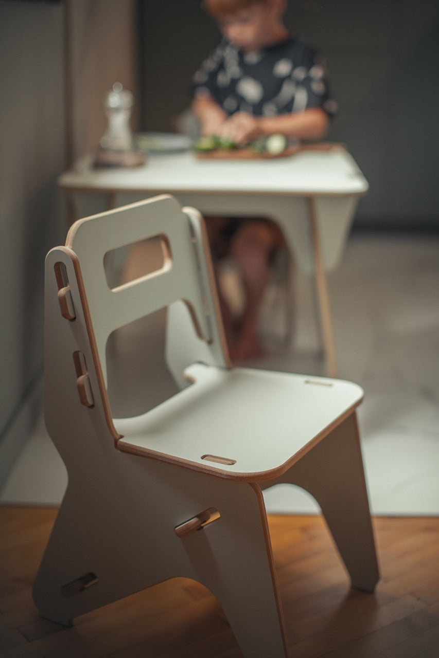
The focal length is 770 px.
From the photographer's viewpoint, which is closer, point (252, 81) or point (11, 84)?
point (11, 84)

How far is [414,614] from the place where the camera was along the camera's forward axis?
130cm

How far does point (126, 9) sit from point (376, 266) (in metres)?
1.63

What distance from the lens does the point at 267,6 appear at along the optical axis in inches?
91.3

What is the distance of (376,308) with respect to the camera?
2.92 m

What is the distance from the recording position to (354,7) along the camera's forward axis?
12.1 ft

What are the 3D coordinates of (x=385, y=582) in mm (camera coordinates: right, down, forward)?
(299, 456, 1391)

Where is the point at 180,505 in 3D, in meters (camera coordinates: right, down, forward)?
(-0.06, 0.25, 1.11)

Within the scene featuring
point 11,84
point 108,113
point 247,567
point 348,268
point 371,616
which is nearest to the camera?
point 247,567

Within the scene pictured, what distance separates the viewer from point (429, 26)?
375 centimetres

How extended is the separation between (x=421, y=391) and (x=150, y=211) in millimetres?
1235

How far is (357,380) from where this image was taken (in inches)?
89.6

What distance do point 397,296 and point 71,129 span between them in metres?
1.43

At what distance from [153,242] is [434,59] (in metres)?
1.65

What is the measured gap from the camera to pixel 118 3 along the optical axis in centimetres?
333

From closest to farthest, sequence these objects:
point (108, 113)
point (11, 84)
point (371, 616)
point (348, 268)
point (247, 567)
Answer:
point (247, 567) < point (371, 616) < point (11, 84) < point (108, 113) < point (348, 268)

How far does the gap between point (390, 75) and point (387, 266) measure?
104 centimetres

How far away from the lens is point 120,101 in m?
2.16

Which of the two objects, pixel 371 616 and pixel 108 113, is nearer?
pixel 371 616

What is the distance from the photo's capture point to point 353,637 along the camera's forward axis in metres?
1.25

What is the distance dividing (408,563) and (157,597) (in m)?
0.47

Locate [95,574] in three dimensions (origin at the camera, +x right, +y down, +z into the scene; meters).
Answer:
(-0.19, 0.38, 1.21)
